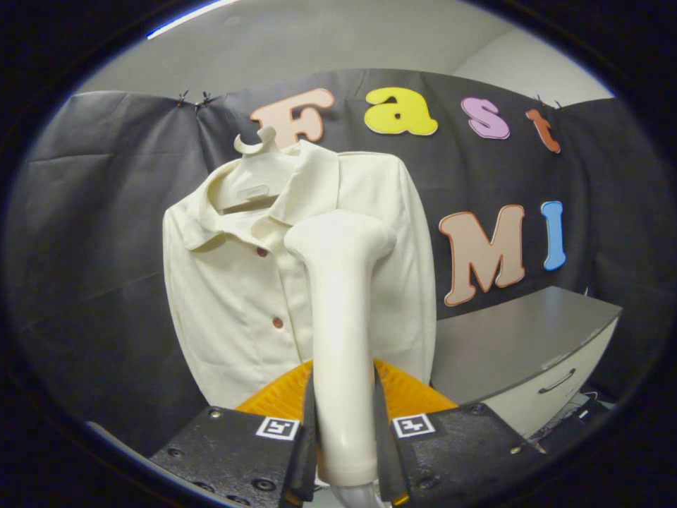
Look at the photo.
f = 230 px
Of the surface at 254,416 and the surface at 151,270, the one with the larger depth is the surface at 151,270.
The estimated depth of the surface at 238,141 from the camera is 30.1 centimeters.
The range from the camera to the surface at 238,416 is 6.0 centimeters.
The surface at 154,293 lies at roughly 41.3 centimeters from the camera.
